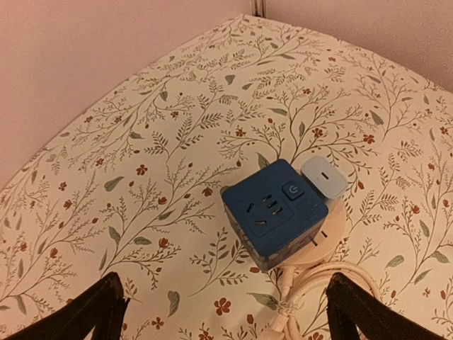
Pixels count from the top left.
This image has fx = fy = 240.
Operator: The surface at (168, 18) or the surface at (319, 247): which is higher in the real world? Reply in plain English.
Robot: It's the surface at (168, 18).
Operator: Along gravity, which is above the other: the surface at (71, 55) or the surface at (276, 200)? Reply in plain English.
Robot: It's the surface at (71, 55).
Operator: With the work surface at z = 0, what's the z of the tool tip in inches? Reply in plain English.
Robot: I'd estimate 5.4 inches.
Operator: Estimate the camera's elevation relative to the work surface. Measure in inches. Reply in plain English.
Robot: It's 9.6 inches up.
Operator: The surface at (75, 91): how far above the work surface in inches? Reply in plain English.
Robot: It's 1.9 inches up.
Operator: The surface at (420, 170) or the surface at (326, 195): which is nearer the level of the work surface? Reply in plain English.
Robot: The surface at (420, 170) is lower.
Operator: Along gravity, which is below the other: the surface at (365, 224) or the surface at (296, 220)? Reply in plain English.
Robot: It's the surface at (365, 224).
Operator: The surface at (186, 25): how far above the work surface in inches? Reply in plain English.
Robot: It's 1.5 inches up.
